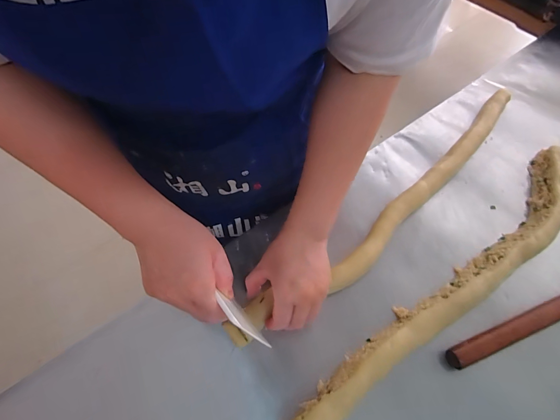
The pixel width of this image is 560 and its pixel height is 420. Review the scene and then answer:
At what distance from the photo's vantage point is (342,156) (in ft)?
1.123

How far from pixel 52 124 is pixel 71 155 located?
2.8 cm

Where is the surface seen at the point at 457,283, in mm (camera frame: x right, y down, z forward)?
(250, 104, 402)

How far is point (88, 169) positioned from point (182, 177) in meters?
0.130

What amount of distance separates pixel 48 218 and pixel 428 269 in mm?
2273

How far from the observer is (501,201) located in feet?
1.572

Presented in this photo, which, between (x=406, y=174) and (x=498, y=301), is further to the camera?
(x=406, y=174)

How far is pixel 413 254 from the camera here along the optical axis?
0.448m

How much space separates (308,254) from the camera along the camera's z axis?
35.5 cm

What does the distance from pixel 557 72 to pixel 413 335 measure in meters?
0.720

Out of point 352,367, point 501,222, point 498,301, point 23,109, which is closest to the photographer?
point 23,109

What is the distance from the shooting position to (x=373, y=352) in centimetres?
34.8

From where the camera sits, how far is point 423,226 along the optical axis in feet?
1.536

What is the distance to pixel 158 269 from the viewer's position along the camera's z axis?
0.974 feet

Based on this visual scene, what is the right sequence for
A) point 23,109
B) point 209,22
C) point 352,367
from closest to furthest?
point 209,22, point 23,109, point 352,367

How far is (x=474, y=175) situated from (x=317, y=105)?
0.341 m

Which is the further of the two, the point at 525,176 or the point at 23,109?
the point at 525,176

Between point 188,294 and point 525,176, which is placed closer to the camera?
point 188,294

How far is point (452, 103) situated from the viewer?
23.79 inches

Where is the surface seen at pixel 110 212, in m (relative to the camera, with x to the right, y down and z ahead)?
(-0.165, 0.004, 0.305)

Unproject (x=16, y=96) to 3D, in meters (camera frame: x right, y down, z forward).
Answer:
(-0.218, -0.094, 0.265)

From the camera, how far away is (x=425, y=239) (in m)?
0.460

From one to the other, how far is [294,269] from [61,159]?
0.833 ft
